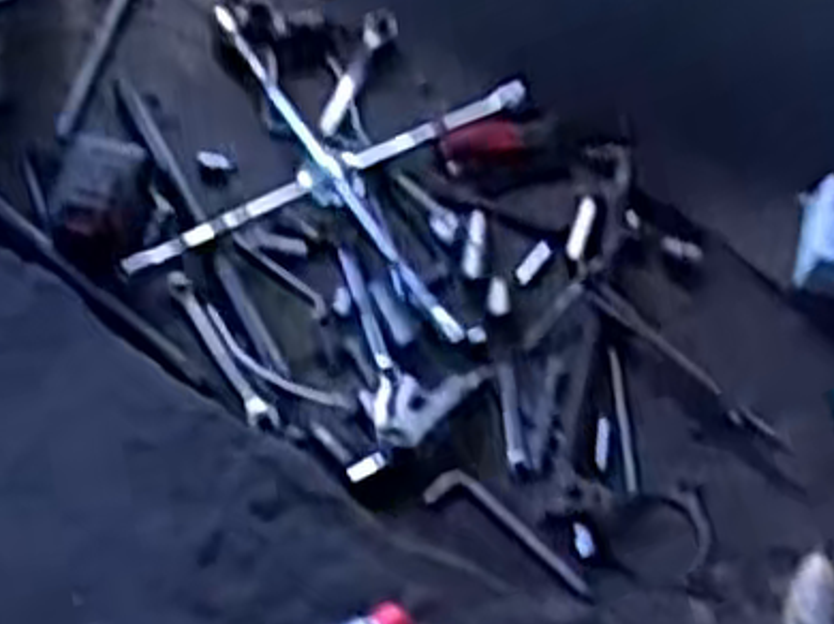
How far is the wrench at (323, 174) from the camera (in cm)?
160.8
